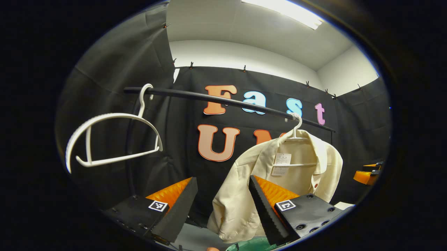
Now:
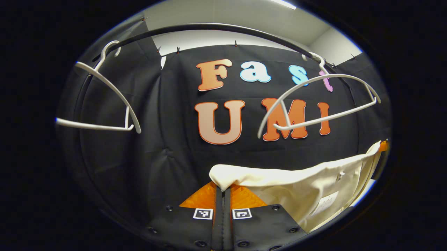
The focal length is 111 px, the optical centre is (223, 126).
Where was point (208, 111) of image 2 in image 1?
[208, 132]
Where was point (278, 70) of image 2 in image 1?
[276, 103]
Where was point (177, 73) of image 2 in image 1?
[187, 90]
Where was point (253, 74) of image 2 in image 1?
[253, 104]
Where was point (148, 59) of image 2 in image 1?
[163, 71]
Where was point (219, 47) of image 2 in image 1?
[228, 71]
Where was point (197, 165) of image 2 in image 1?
[191, 173]
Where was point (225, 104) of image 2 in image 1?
[223, 130]
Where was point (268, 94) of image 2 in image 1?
[261, 126]
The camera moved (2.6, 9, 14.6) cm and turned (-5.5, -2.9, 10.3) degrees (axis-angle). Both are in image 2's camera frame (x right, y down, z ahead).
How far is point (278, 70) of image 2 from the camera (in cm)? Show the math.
Match in image 1: (276, 103)
Lens distortion: too large to triangulate
Depth by eye ≈ 68.2 cm
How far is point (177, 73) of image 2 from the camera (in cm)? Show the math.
Match in image 1: (187, 90)
Lens distortion: too large to triangulate
Depth by eye ≈ 72.7 cm
